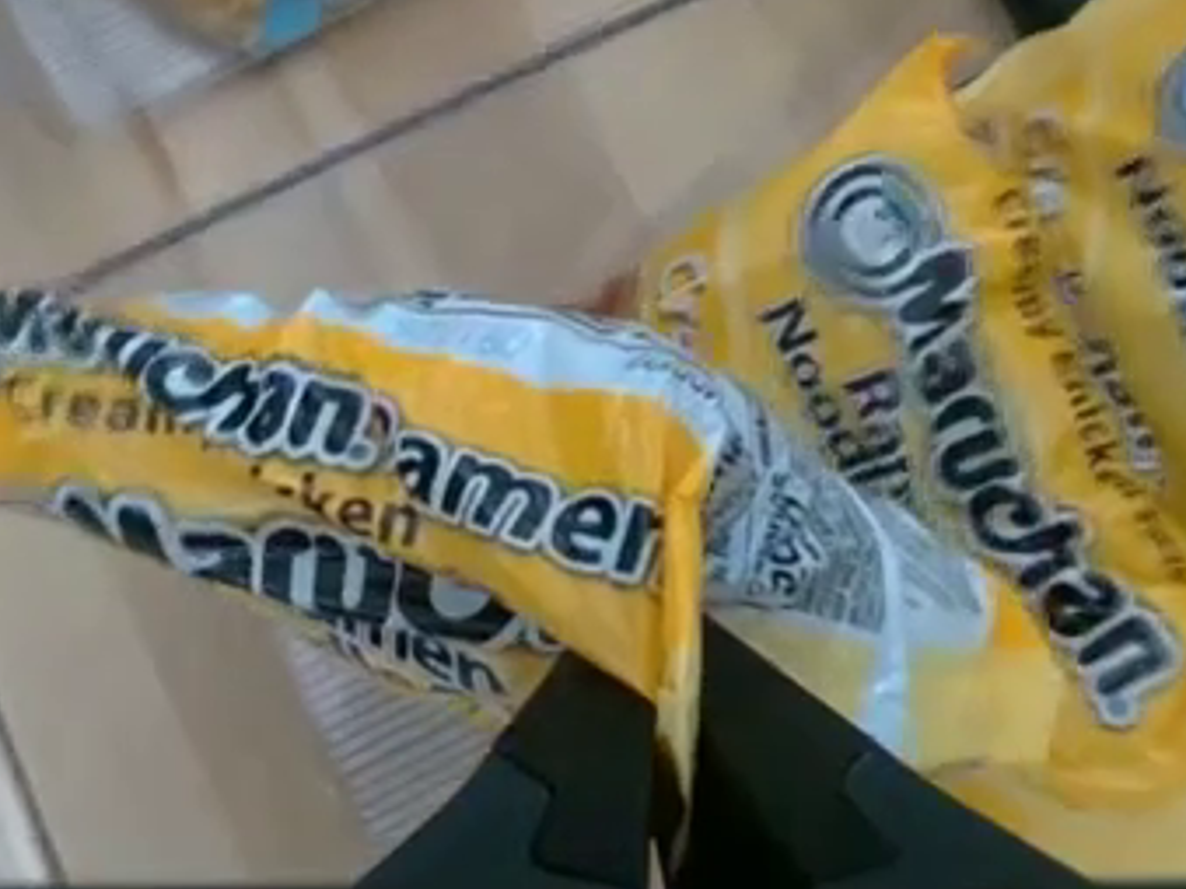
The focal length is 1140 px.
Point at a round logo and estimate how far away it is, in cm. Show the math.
Pixel: (869, 211)
Edge pixels: (822, 278), (911, 174)
Apparent size = √((911 - 822)² + (278 - 174)²) = 137 px
Physical size ≈ 2.0 cm
Depth = focal length × physical size / apparent size = 1140 × 2.0 / 137 = 16.6 cm
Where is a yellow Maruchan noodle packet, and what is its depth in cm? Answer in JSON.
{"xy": [862, 285], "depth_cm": 17.0}
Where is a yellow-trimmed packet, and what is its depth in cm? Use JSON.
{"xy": [456, 474], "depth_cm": 10.0}
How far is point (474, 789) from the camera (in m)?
0.067
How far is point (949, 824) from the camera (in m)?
0.063
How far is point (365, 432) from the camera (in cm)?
10.3
